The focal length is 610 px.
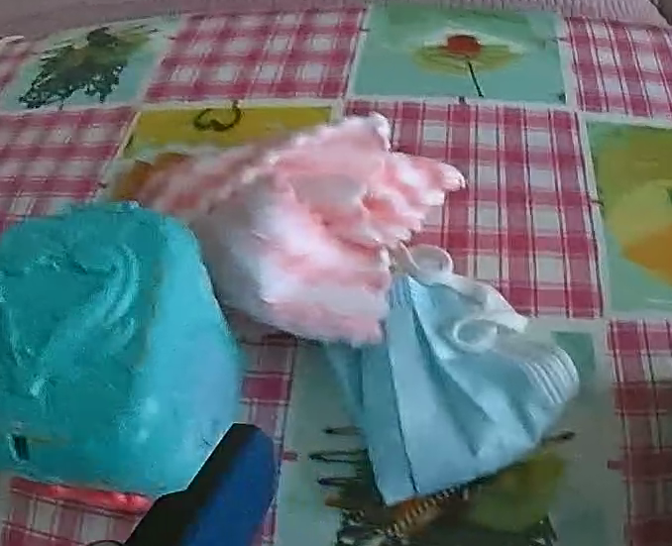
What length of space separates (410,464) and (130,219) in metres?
0.12

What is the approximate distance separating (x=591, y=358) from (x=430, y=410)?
7.2cm

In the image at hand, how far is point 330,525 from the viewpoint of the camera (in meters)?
0.20

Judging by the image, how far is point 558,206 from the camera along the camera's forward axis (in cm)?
26.3

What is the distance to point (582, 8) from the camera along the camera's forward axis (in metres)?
0.38

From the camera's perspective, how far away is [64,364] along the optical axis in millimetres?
151

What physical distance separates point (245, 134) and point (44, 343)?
0.19 metres

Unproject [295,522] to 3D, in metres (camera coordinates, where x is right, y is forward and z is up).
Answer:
(-0.017, 0.205, -0.088)

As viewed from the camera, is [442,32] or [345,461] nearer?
[345,461]

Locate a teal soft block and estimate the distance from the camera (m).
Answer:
(88, 343), 0.153 m

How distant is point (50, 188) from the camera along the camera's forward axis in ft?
1.02

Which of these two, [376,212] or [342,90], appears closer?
[376,212]

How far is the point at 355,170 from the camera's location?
0.23 m

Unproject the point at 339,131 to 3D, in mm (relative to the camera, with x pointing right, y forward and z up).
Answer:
(0, 227, 53)

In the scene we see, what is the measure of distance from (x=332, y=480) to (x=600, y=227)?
159mm

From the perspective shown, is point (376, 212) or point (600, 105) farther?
point (600, 105)

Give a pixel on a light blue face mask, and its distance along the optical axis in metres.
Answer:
(455,382), 0.202 metres

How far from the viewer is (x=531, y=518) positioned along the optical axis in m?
0.19

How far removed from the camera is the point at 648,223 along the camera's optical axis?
0.25 m
